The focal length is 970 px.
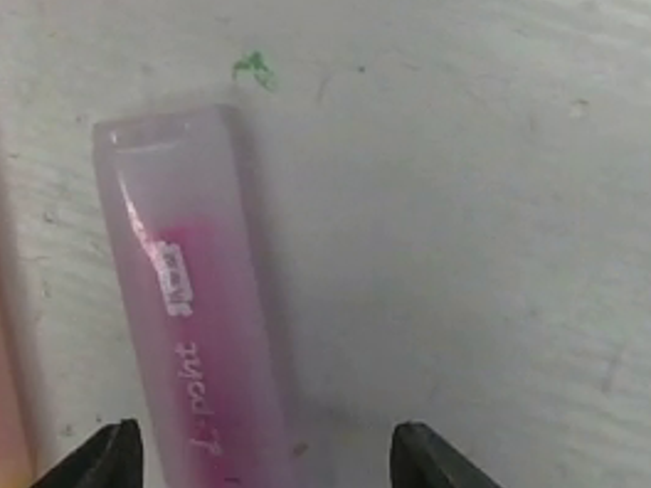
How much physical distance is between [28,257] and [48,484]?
71 mm

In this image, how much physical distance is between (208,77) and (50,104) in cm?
2.8

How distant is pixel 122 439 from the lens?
5.20 inches

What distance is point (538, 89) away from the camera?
16.2cm

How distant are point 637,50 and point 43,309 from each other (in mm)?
112

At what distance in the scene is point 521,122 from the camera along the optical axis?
163 millimetres

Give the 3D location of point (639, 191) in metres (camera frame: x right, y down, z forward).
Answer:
(0.052, -0.009, 0.164)

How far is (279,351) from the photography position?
175mm

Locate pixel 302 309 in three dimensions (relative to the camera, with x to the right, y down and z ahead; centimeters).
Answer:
(-0.4, 1.2, 17.3)

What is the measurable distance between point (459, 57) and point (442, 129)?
12 mm

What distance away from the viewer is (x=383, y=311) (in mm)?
172

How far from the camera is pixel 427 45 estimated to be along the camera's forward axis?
0.530 ft

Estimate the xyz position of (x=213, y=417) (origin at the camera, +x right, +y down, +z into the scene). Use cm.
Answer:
(-1.9, 3.0, 16.4)

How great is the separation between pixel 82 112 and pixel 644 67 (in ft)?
0.309

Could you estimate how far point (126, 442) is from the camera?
13.3cm

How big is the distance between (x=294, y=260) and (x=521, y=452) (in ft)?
0.177

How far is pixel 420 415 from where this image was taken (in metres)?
0.176

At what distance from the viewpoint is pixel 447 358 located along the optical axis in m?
0.173
